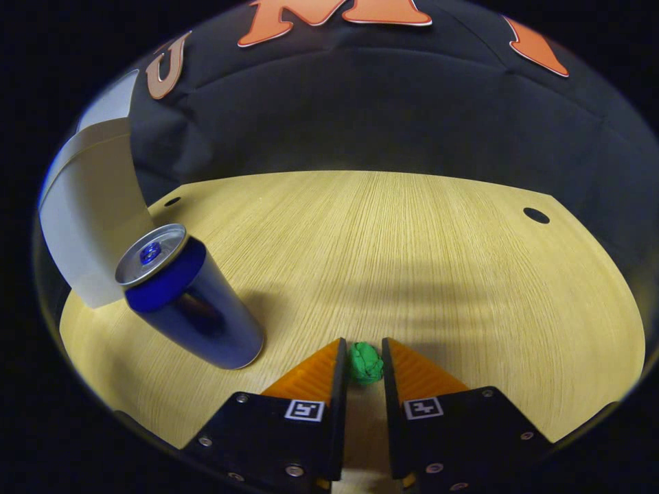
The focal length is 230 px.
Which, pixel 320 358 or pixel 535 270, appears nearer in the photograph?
pixel 320 358

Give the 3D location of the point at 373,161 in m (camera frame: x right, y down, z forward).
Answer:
(0.084, -0.199, 0.407)

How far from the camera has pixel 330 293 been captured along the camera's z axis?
0.624ft

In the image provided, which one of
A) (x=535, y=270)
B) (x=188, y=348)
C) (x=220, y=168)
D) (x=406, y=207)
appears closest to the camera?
(x=188, y=348)

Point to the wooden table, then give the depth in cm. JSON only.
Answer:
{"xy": [438, 261], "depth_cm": 20.6}

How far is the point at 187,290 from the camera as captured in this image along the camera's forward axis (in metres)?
0.09

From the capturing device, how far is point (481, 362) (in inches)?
4.39

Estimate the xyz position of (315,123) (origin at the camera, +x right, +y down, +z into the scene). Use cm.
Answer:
(-3.5, -27.3, 36.2)

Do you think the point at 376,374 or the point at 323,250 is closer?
the point at 376,374

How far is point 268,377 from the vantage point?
0.13 meters

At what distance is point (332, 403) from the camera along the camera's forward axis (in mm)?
69

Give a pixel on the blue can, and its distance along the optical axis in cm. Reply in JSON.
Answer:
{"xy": [191, 298], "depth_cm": 9.1}

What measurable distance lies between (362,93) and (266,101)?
0.19 meters

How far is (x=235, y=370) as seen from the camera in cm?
13.5

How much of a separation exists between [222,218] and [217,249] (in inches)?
3.71

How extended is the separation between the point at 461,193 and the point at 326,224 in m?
0.25

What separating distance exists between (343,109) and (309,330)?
399 millimetres

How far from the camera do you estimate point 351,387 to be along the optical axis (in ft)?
0.38

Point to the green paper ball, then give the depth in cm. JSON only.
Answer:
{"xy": [365, 362], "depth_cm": 11.6}

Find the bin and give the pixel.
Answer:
[96, 219]

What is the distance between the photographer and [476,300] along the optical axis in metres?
0.16
